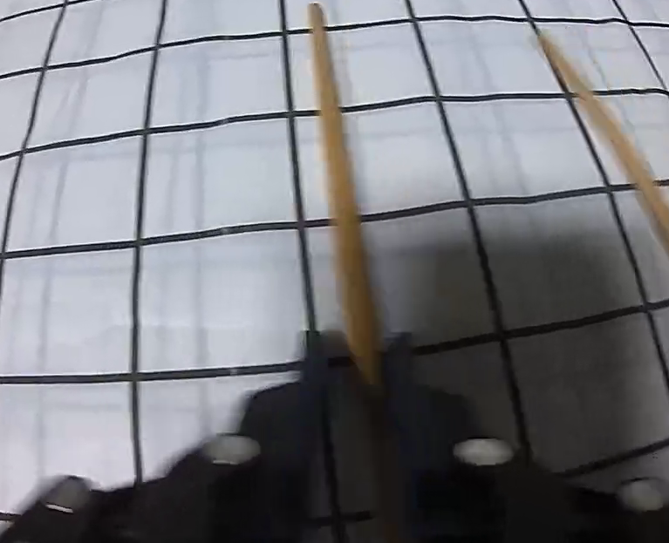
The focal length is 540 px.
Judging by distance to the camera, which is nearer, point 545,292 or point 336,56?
point 545,292

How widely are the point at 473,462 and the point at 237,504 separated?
37mm

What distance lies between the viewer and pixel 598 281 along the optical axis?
0.458ft

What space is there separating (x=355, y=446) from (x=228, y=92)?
11.7 cm

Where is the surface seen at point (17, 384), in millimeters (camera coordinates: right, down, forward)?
(-89, 34, 130)

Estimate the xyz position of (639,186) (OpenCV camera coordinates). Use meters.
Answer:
(0.099, -0.026, 0.152)

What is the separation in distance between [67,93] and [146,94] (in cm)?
3.3

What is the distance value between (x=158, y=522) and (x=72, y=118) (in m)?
0.147

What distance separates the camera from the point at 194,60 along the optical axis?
0.570ft

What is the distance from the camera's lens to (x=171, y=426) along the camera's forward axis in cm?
12.7

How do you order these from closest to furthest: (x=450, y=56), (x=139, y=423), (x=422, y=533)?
(x=422, y=533)
(x=139, y=423)
(x=450, y=56)

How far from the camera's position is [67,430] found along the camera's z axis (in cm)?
12.6

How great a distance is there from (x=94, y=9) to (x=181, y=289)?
0.135 meters

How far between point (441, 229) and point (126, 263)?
0.090 metres

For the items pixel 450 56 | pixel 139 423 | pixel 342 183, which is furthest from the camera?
pixel 450 56

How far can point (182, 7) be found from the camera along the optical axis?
185 mm

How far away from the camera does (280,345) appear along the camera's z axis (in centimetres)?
13.5

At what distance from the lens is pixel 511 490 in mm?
72

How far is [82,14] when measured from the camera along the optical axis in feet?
0.610

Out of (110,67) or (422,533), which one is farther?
(110,67)

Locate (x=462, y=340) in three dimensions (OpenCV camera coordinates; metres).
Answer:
(0.033, 0.018, 0.134)

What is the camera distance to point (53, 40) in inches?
7.10

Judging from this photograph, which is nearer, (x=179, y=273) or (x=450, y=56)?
(x=179, y=273)
